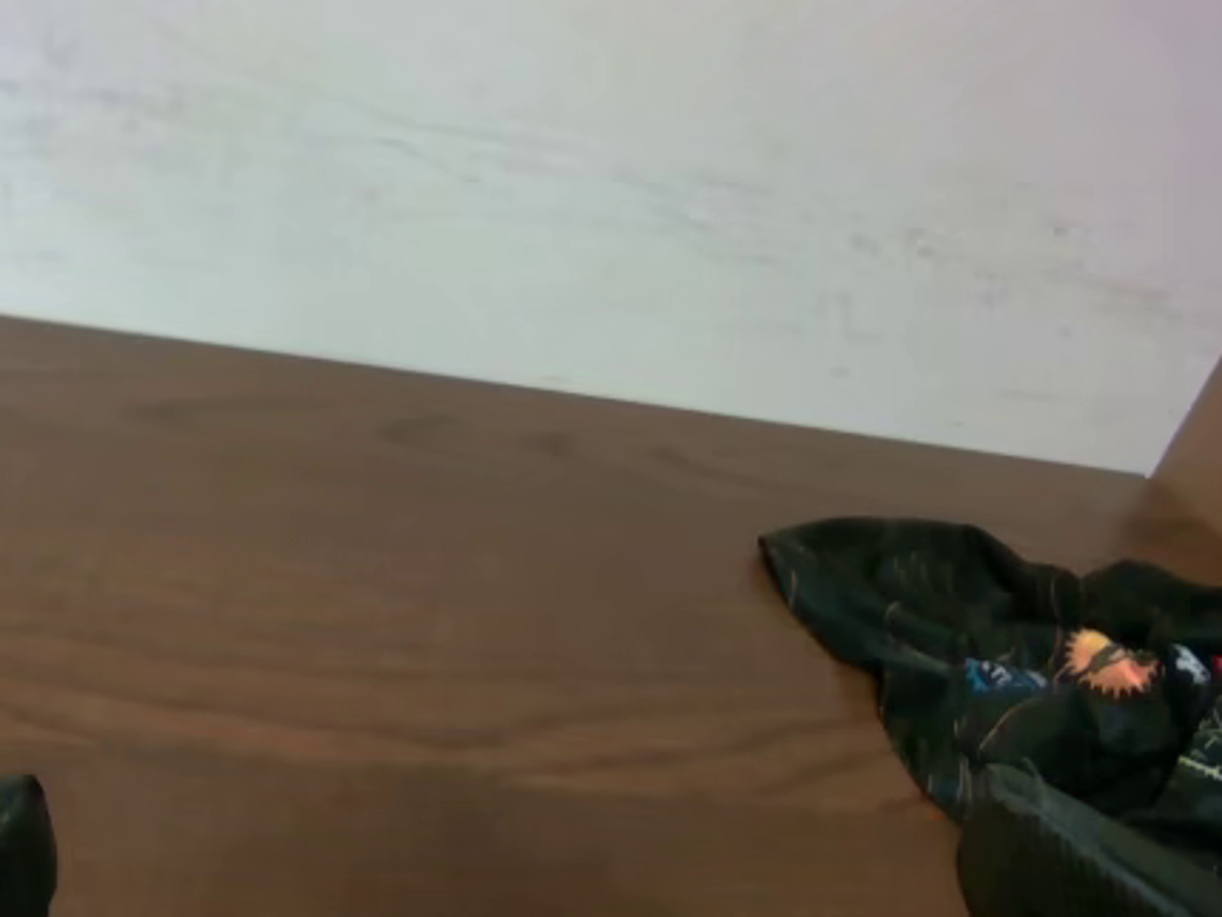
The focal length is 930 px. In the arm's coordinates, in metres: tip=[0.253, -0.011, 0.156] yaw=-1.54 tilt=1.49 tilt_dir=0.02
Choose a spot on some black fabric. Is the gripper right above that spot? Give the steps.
Black fabric: at (1206, 707)
Where the gripper would land: below the image
Offset right in the image ≈ 0.309 m
Offset up in the image ≈ 0.226 m
Image right, in the arm's axes = (cos(yaw), sin(yaw)) = (cos(-1.54), sin(-1.54)) = (0.031, -1.000)
Image up, in the arm's axes = (-sin(yaw), cos(yaw)) = (1.000, 0.031)
Move = offset right × image right + offset up × image up = 0.309 × (0.031, -1.000) + 0.226 × (1.000, 0.031) = (0.236, -0.302) m
New position = tip + move = (0.253, -0.011) + (0.236, -0.302) = (0.489, -0.313) m
Length of the move = √(0.236² + (-0.302)²) = 0.383 m
Lined up (within 0.02 m)? 0.383 ≥ 0.02, so no
